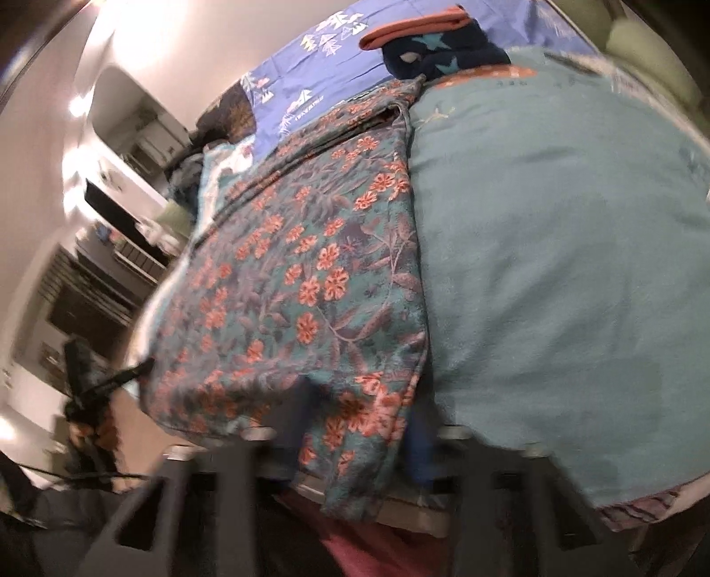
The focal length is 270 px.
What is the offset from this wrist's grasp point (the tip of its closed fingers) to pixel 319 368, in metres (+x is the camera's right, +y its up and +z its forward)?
(-0.020, 0.009, 0.004)

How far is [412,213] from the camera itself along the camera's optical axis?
149 mm

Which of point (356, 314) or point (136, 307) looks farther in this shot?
point (136, 307)

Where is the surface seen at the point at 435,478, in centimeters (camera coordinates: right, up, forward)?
(2.2, -4.7, 6.6)

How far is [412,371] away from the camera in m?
0.105

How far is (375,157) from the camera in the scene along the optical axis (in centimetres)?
20.5

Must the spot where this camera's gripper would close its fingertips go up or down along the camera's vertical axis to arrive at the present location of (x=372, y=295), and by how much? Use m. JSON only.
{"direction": "up", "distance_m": 0.045}

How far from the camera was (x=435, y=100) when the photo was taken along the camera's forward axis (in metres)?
0.230

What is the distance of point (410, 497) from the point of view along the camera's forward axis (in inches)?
3.88

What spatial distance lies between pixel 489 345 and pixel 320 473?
9.6 centimetres

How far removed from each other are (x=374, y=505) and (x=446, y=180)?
6.96 inches

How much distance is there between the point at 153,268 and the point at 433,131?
4482 millimetres

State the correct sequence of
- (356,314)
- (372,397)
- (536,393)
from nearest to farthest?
(536,393), (372,397), (356,314)

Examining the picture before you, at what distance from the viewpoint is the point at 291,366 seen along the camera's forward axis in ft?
0.481

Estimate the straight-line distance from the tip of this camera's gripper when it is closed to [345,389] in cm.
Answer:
1.8

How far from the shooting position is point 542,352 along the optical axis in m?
0.085

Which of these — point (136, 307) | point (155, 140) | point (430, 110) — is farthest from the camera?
point (136, 307)

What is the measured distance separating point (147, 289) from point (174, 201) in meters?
3.129

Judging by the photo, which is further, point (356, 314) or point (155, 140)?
point (155, 140)

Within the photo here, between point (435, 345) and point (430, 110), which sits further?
point (430, 110)

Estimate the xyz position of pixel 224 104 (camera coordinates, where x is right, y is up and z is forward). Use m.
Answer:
(-0.747, 1.174, 1.066)

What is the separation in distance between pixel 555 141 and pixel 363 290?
162 millimetres

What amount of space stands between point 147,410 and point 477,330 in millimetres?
389

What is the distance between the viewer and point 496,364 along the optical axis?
9.5cm

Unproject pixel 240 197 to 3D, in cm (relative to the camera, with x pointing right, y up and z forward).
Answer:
(-18.8, 18.5, 38.4)

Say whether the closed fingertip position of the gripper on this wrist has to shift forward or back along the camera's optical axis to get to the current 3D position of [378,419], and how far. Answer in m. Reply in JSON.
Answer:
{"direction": "back", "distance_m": 0.033}

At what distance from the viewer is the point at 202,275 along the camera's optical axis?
0.999 feet
